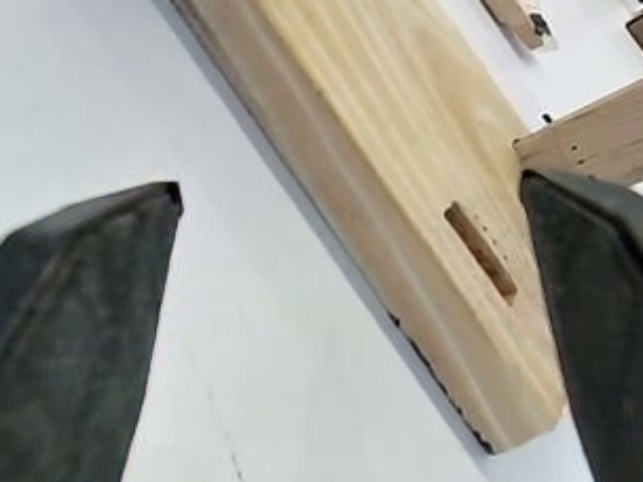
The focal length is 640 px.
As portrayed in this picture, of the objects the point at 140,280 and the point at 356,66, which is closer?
the point at 140,280

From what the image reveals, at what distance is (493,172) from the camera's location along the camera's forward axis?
252 millimetres

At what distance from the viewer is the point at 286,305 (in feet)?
0.57

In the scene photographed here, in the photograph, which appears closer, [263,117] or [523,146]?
[263,117]

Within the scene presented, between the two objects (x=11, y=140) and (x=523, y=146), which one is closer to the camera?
(x=11, y=140)

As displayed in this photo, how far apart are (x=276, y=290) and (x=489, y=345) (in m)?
0.07

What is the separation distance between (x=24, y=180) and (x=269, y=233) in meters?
0.07

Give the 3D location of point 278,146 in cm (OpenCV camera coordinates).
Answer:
(-1.3, -3.0, 19.7)

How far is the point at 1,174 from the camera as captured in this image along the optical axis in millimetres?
136

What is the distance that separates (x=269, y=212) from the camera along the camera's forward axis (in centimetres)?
18.5

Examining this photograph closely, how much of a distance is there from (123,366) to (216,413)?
0.205 feet

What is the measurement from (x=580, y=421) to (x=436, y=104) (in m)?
0.18

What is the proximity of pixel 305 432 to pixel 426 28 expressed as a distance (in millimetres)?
196

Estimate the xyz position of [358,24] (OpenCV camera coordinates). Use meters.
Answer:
(0.014, -0.081, 0.230)

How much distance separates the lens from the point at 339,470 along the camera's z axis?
0.16m

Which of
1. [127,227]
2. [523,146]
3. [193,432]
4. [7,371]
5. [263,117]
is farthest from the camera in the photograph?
[523,146]

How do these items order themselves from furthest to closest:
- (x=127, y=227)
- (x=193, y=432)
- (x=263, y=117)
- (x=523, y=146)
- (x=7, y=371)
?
(x=523, y=146) > (x=263, y=117) > (x=193, y=432) > (x=127, y=227) > (x=7, y=371)

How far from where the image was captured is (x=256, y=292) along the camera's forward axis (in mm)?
167

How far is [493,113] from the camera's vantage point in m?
0.29

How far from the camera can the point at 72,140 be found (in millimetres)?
151

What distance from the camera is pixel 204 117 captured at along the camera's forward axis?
0.19 metres

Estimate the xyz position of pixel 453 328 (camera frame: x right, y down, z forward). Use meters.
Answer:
(0.039, 0.025, 0.192)

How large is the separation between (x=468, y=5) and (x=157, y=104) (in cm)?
29.0
